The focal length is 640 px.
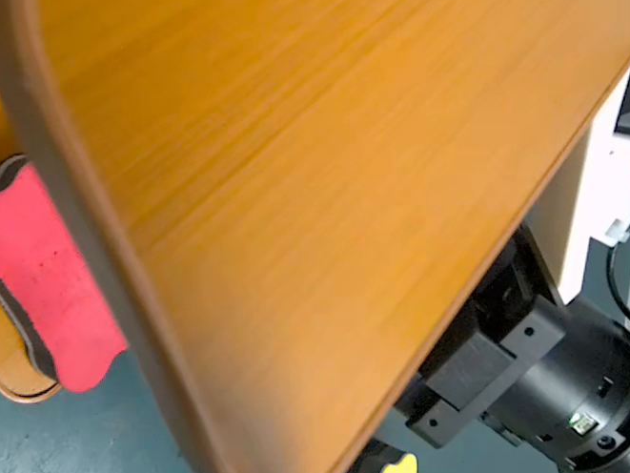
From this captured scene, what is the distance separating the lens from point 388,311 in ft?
0.37

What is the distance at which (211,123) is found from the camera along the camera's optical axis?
78mm

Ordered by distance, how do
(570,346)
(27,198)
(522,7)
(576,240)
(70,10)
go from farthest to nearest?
(570,346) > (576,240) > (27,198) > (522,7) > (70,10)

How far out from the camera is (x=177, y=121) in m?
0.07

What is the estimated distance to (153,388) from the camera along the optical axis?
83 millimetres

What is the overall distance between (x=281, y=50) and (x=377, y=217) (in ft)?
0.11

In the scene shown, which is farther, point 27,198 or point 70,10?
point 27,198

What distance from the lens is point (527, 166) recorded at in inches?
5.62

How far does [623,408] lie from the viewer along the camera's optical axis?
0.830 ft

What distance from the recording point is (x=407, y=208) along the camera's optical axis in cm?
11.2

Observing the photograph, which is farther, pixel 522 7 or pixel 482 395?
pixel 482 395

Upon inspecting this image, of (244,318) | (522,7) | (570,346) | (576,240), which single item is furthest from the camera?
(570,346)

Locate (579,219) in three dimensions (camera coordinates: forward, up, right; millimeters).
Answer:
(221, 6, 81)

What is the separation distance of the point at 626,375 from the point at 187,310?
0.716 ft

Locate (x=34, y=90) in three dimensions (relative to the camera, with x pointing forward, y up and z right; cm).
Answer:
(6.1, 1.4, -2.9)

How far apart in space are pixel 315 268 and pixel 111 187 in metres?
0.04

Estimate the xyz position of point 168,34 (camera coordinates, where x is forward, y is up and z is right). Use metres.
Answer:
(0.072, 0.022, -0.017)

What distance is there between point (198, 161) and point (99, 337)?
13.9 centimetres

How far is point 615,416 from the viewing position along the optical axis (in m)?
0.25

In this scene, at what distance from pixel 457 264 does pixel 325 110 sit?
0.153 feet

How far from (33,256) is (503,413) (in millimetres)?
176

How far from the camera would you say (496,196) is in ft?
0.44

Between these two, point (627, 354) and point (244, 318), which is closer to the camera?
point (244, 318)
